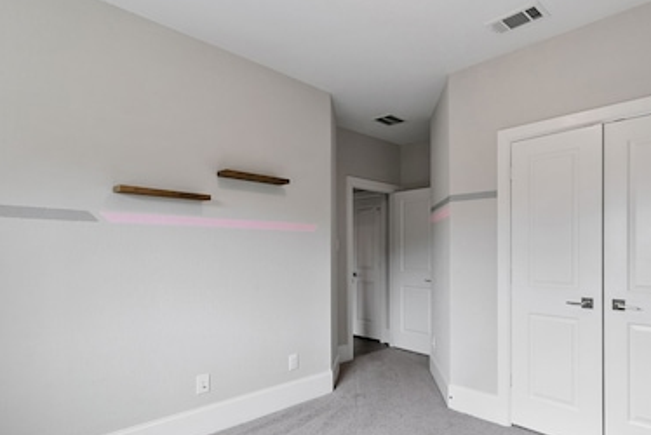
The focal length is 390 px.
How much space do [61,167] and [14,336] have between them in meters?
0.92

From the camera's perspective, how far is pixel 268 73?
11.2 ft

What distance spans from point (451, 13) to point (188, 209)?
2125 mm

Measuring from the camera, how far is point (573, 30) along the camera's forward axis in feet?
8.02

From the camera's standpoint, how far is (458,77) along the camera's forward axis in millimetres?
3141

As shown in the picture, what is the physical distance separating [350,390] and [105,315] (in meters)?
2.01

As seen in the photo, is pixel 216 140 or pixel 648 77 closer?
pixel 648 77

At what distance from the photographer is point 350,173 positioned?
4685mm

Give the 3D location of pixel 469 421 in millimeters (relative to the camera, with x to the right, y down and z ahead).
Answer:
(1085, 1533, 2657)

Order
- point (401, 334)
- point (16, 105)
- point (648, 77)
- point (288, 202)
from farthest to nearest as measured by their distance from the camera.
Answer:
point (401, 334) > point (288, 202) > point (16, 105) > point (648, 77)

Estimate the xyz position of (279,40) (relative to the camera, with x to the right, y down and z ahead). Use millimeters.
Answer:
(-259, -1198, 2983)

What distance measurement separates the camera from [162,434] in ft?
8.66

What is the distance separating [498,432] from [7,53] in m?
3.61

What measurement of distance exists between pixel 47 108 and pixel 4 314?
1098 millimetres

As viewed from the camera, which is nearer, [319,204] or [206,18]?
[206,18]

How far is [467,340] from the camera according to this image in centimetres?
289

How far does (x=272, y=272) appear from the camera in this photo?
3.28 meters

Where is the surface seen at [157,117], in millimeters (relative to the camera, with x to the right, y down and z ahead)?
(-1014, -613, 2871)

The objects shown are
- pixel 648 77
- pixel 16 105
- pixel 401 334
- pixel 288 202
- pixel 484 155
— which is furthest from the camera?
pixel 401 334

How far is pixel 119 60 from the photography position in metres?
2.77

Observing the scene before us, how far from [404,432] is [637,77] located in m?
2.71

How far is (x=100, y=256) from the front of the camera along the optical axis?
2587 millimetres

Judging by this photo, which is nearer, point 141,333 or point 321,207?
point 141,333
